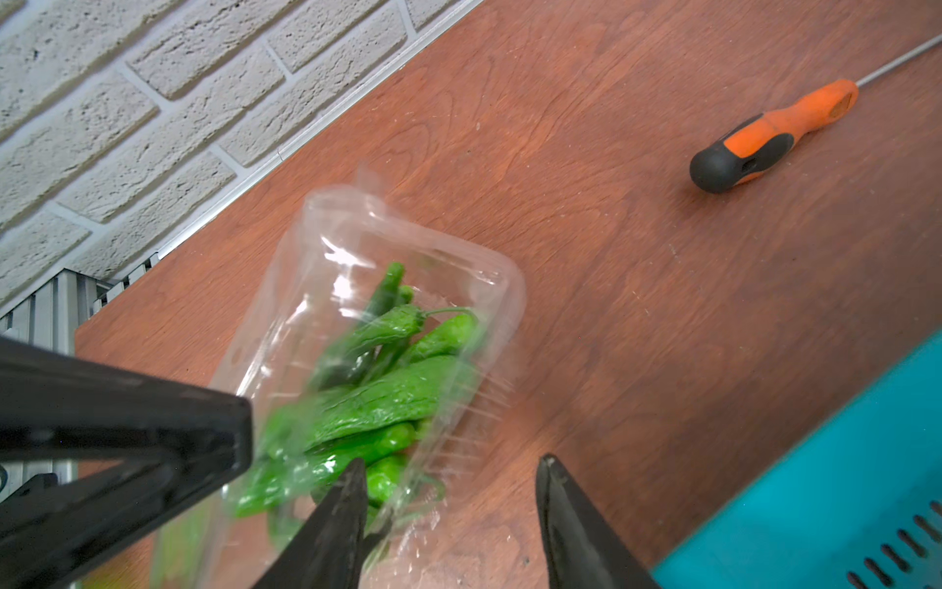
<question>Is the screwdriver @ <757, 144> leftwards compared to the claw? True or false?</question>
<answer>False</answer>
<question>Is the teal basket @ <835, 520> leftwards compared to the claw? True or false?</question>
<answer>False</answer>
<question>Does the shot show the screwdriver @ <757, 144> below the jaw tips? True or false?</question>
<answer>False.</answer>
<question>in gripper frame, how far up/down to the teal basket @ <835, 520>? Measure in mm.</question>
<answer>You'd move 58 mm down.</answer>
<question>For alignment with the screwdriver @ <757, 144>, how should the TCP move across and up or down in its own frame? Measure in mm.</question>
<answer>Shift 168 mm right and 74 mm up.</answer>
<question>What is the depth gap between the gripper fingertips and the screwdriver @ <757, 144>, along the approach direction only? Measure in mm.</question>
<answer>142 mm from the fingertips.</answer>
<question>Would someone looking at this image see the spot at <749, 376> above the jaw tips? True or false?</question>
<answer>True.</answer>
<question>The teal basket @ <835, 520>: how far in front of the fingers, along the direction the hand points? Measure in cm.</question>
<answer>It's 2.5 cm.</answer>
